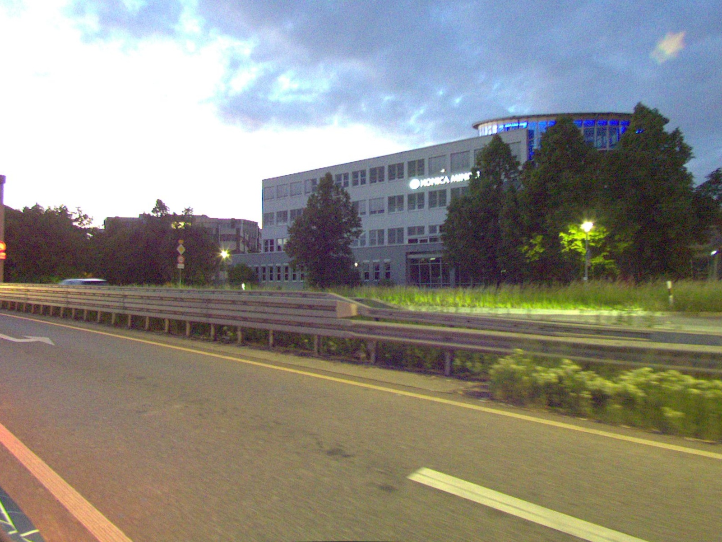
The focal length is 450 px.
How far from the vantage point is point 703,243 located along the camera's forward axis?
28151 millimetres

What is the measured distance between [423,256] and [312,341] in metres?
36.2

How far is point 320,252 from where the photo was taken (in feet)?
136

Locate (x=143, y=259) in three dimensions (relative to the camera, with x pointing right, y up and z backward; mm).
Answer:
(-29630, 1486, -60526)

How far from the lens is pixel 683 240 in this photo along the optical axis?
26.2m

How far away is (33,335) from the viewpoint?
11.3 metres

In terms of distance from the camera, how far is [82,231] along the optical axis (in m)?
63.1

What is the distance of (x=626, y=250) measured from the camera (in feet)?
87.8

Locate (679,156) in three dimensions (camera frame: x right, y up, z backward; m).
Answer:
(19.80, 6.90, -28.47)

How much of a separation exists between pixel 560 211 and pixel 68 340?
83.1ft

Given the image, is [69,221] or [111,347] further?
[69,221]

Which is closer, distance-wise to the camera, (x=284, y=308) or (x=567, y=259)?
(x=284, y=308)

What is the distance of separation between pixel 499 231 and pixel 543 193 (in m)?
4.98

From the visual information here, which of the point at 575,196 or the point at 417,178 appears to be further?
the point at 417,178

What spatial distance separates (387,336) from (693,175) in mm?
30463

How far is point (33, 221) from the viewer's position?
49.3 metres

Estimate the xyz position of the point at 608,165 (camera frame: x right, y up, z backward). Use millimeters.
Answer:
(16280, 6779, -30053)

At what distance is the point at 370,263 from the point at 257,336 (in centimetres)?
3773

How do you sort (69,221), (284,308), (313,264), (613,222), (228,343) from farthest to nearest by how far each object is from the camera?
(69,221), (313,264), (613,222), (228,343), (284,308)

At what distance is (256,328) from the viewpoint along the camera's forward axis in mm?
8858

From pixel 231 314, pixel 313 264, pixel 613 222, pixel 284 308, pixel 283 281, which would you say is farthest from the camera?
pixel 283 281

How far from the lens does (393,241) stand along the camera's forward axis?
52.2m

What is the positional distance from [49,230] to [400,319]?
60668 mm
